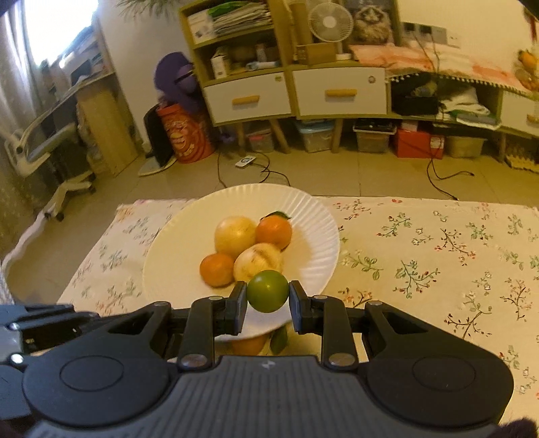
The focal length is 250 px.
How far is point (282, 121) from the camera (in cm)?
106.1
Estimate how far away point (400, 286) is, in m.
0.215
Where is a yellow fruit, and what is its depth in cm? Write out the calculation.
Position in the image: (234, 233)
Edge pixels: (214, 237), (255, 238)
Apparent size = √((255 − 214)² + (238 − 237)²) = 41 px
Physical size ≈ 4.6 cm
Depth = focal length × physical size ÷ apparent size = 250 × 4.6 ÷ 41 = 28.0 cm
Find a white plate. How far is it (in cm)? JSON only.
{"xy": [171, 277], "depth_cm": 25.3}
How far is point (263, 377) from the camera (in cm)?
4.7
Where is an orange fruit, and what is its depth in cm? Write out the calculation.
Position in the image: (216, 268)
Edge pixels: (216, 253), (216, 286)
Apparent size = 286 − 253 = 33 px
Physical size ≈ 3.4 cm
Depth = focal length × physical size ÷ apparent size = 250 × 3.4 ÷ 33 = 25.8 cm
